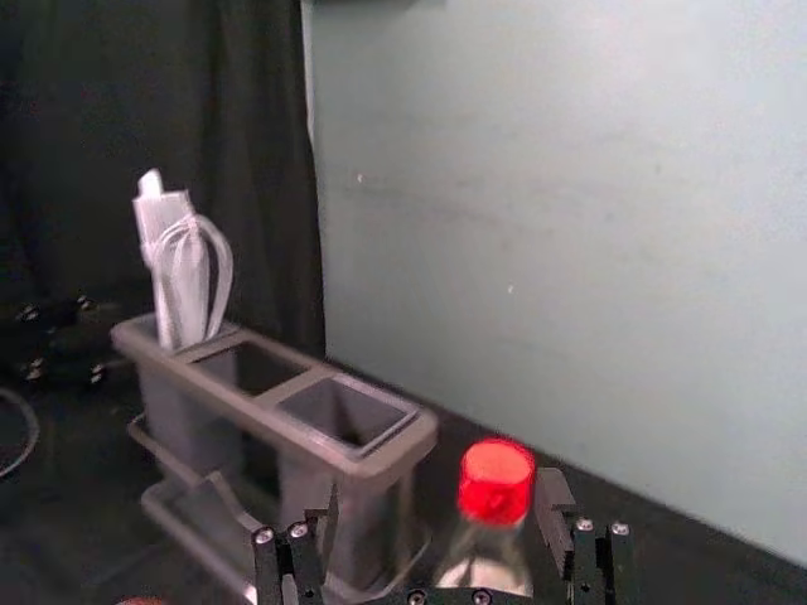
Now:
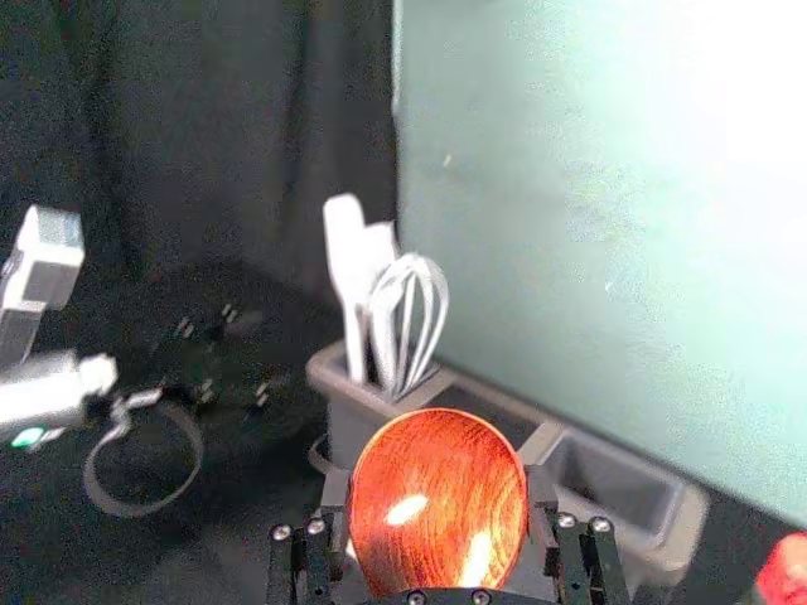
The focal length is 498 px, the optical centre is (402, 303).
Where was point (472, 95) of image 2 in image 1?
[376, 114]
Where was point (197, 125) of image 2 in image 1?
[106, 141]
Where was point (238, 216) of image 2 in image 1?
hidden
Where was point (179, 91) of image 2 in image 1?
[86, 108]
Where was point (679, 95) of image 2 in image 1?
[550, 106]
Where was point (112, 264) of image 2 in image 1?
[14, 274]
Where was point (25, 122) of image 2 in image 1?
out of view
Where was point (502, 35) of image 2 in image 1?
[398, 58]
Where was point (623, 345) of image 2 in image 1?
[526, 351]
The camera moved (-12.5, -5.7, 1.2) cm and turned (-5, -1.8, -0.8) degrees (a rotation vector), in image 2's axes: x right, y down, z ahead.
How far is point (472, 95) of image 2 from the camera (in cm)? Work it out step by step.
Same point in image 1: (376, 114)
Lens distortion: small
Without the rotation = (376, 114) rotated by (5, 1.8, 0.8) degrees = (394, 62)
Parallax in x = 394 - 472 = -78 px
Pixels from centre = 394 - 402 = -8 px
Depth = (focal length * move right - pixels from centre * move ahead) / parallax = (498 * (-12.5) - (-8) * 1.2) / (-78) = (-6225 - (-9.6)) / (-78) = -6215.4 / (-78) = 79.7 cm
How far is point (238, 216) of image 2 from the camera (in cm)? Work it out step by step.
Same point in image 1: hidden, so can't triangulate
Estimated depth ~ 85.2 cm
